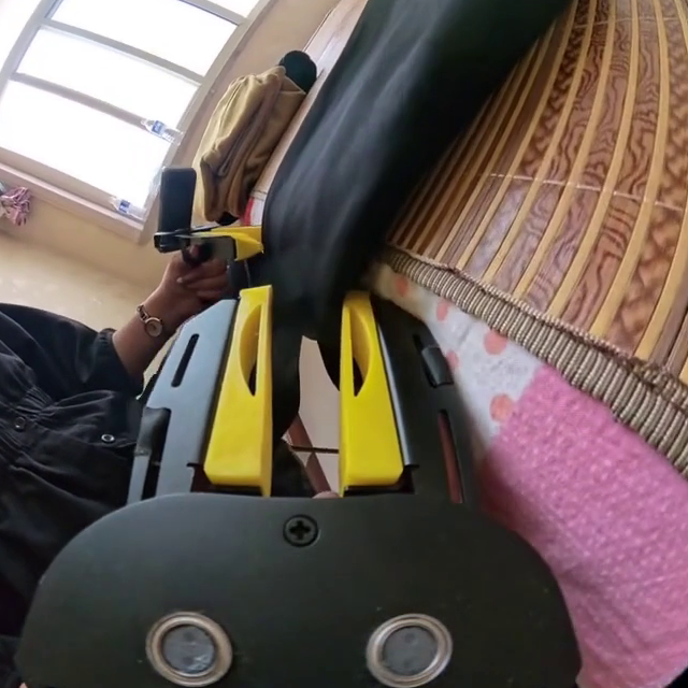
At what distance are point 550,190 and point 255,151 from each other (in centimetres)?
52.5

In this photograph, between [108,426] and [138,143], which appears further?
[138,143]

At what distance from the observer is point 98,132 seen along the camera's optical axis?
105.1cm

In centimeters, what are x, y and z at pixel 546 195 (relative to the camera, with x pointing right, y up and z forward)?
(7.0, 4.6, 8.2)

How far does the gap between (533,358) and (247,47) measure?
1868 millimetres

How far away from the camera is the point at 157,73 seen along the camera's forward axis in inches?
40.31

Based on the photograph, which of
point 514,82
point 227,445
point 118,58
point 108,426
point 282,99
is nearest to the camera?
point 227,445

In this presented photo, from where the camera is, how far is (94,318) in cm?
108.4

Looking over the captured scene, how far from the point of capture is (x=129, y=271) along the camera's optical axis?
4.678 feet

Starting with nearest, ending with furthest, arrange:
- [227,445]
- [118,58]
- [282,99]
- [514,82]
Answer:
[227,445] → [514,82] → [282,99] → [118,58]

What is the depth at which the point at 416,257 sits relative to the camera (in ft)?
0.41

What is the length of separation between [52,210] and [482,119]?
200.6 centimetres

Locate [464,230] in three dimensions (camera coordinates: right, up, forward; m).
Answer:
(0.049, 0.042, 0.108)

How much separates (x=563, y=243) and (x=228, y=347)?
106mm

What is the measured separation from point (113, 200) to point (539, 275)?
195.5cm

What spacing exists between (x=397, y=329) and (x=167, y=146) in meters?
1.88

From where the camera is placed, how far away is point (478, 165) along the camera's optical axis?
0.361ft

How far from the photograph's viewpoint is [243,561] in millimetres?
43

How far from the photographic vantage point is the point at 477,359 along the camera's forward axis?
0.09m

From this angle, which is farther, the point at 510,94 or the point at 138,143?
the point at 138,143

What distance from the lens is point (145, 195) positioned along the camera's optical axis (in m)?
1.35

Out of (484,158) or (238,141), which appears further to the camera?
(238,141)

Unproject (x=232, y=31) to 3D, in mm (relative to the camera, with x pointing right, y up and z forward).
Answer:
(-583, 1797, 1046)
